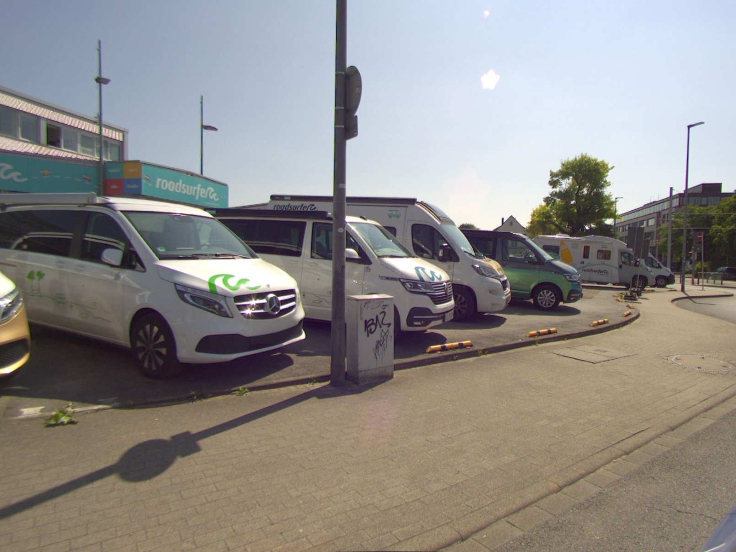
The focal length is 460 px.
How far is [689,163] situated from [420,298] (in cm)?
2585

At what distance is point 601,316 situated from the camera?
11.1 meters

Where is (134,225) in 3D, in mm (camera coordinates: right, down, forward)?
(-2745, -578, 5512)

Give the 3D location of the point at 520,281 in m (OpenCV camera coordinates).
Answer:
(4.06, 0.15, 11.98)

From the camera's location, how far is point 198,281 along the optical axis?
193 inches

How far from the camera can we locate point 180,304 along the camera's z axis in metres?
4.81

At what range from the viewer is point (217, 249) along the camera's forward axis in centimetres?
593

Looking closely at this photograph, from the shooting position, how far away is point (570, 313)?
36.9 ft

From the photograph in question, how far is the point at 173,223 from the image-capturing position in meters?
6.05

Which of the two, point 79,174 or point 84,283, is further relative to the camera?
point 79,174

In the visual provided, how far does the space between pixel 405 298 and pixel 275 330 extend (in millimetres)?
2177

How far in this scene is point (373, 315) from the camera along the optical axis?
215 inches

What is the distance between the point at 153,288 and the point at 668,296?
882 inches

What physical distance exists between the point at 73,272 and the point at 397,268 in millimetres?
4142

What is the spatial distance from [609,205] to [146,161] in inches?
1840

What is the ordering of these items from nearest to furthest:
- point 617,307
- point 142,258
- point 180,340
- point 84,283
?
point 180,340 < point 142,258 < point 84,283 < point 617,307

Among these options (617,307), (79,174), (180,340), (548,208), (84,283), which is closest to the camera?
(180,340)

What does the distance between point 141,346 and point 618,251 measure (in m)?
25.5

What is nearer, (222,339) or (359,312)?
(222,339)

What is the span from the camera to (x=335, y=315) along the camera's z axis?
17.1 feet

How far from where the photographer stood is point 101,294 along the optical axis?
537 centimetres

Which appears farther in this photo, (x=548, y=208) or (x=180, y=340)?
(x=548, y=208)

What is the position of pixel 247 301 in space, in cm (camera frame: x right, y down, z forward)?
(-132, 27, 511)
